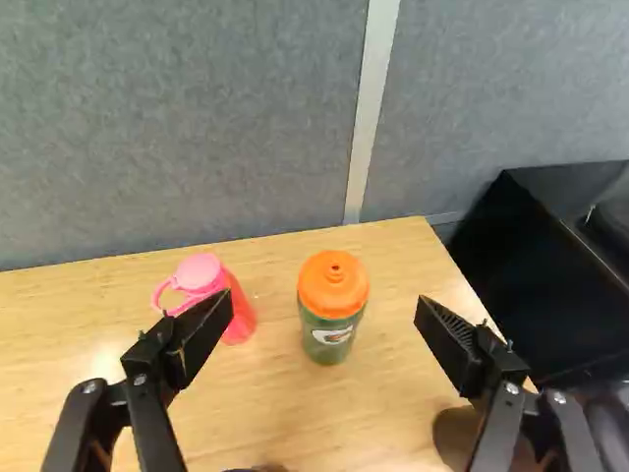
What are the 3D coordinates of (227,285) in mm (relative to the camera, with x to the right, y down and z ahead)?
(-117, 49, 286)

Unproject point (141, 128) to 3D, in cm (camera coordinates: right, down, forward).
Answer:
(-26.8, -17.2, 34.0)

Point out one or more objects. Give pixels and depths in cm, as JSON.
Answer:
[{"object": "pink bottle", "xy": [241, 316], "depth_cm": 33.1}]

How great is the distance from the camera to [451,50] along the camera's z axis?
34.5 centimetres

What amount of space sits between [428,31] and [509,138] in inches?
12.16

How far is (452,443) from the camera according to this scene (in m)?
0.266

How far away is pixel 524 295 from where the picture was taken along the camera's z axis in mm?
520

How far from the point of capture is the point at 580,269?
1.325 feet

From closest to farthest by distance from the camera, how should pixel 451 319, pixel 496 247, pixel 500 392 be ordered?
pixel 500 392 < pixel 451 319 < pixel 496 247

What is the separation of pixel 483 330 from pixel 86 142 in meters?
0.523

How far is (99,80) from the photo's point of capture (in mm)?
287

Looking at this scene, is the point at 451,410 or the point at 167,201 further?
the point at 167,201

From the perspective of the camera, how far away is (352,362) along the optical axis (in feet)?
1.202

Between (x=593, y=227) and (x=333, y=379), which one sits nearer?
(x=333, y=379)

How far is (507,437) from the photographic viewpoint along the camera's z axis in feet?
0.276

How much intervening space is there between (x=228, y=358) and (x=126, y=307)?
21.7 cm

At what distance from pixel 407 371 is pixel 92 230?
631 millimetres

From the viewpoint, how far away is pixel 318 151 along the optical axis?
0.427 metres
